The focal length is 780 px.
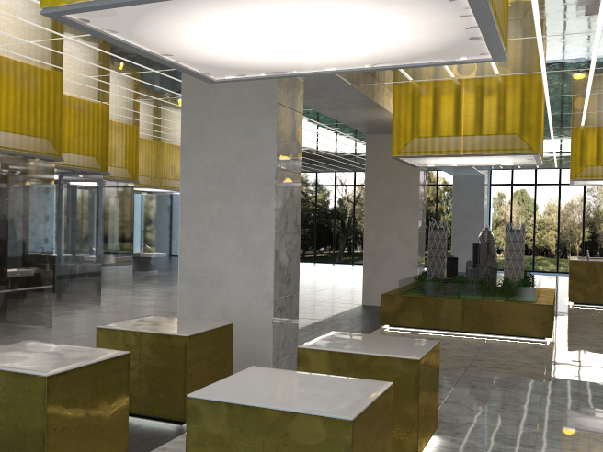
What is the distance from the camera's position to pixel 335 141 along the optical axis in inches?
1311

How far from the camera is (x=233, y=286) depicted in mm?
12513

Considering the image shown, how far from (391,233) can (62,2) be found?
2056cm

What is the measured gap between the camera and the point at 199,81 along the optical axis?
41.6 ft

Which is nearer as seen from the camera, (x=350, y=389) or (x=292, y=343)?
(x=350, y=389)

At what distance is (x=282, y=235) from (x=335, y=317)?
9817 millimetres

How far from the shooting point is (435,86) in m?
19.6

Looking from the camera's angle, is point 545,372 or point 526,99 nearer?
point 545,372

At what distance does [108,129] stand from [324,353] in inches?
599

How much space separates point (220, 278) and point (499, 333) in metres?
9.06

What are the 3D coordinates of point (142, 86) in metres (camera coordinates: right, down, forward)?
(-3.92, -3.52, 19.46)

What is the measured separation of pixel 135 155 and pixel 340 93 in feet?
38.0

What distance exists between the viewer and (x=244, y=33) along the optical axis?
6.86m

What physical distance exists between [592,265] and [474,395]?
1747 cm

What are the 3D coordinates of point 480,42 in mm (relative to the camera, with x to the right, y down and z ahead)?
(1513, -1614, 7562)

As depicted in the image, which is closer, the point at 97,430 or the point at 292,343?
the point at 97,430

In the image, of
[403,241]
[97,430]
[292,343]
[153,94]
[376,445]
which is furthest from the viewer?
[403,241]

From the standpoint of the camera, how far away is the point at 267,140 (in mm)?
12371

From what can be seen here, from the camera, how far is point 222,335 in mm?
10497

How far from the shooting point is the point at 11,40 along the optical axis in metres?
14.1

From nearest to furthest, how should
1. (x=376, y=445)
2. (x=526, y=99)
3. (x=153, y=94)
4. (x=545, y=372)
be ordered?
(x=376, y=445) → (x=545, y=372) → (x=526, y=99) → (x=153, y=94)

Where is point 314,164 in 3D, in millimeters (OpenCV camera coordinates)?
(649, -3488, 46490)

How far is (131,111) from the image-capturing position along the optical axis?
78.2 ft
